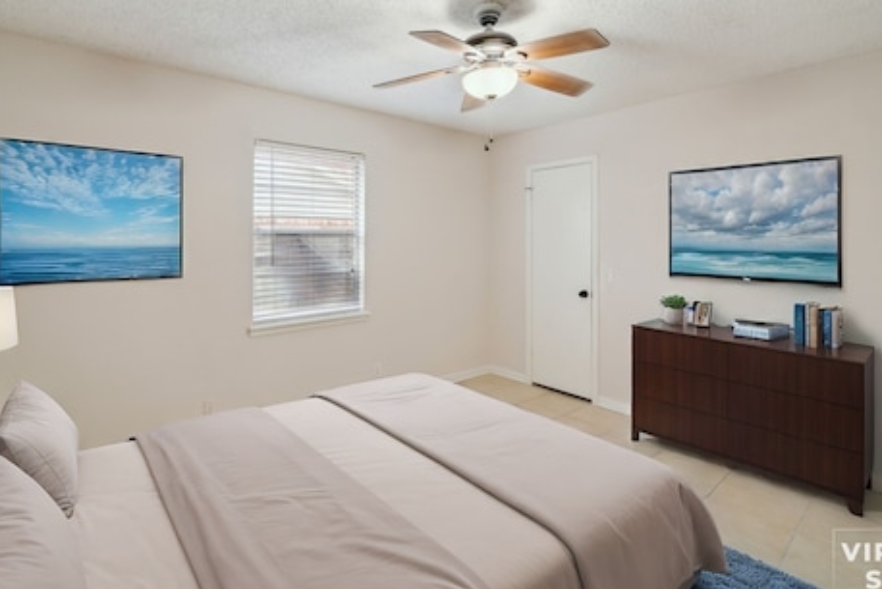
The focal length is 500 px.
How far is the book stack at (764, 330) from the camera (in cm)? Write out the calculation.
Opposite edges: (731, 329), (790, 333)
Real size ≈ 35.9 cm
Apparent size = √((790 − 731)² + (333 − 329)²) = 59 px
Distance = focal length × real size / apparent size = 500 × 35.9 / 59 = 304.2 cm
